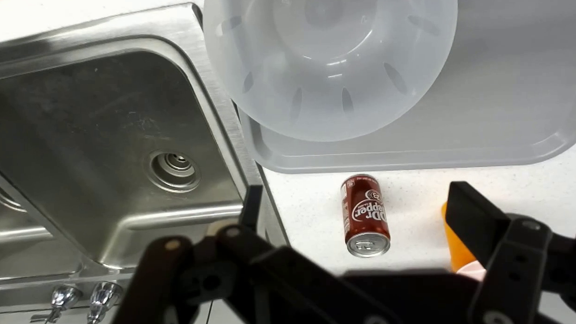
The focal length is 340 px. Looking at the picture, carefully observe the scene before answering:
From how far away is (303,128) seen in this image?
34.4 centimetres

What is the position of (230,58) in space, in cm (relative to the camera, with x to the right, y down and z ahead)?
(-5.4, -9.7, 32.0)

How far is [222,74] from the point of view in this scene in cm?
31.2

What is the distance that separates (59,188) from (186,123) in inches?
10.66

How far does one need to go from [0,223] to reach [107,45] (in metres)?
0.694

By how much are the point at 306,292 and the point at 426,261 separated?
619 mm

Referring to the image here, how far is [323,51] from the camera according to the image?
1.219 ft

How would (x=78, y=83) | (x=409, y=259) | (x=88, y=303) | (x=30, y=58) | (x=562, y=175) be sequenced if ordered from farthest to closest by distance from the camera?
1. (x=88, y=303)
2. (x=409, y=259)
3. (x=78, y=83)
4. (x=562, y=175)
5. (x=30, y=58)

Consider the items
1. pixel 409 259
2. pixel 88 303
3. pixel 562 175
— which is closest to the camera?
pixel 562 175

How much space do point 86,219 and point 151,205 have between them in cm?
12.3

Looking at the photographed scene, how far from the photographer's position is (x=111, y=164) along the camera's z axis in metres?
0.684

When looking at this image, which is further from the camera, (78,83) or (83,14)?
(78,83)

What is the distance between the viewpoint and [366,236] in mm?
419

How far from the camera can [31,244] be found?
819 millimetres

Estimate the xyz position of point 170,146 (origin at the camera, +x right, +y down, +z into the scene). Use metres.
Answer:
(-0.222, -0.029, 0.649)

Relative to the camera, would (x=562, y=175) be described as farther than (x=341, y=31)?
Yes

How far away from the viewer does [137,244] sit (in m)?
0.728

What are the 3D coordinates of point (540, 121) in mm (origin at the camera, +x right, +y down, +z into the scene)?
(311, -49, 415)

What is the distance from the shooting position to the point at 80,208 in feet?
2.208

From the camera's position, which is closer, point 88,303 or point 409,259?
point 409,259

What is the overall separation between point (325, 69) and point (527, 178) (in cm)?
34.0

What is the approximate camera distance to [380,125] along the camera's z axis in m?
0.324

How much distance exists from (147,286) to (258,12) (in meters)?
0.309
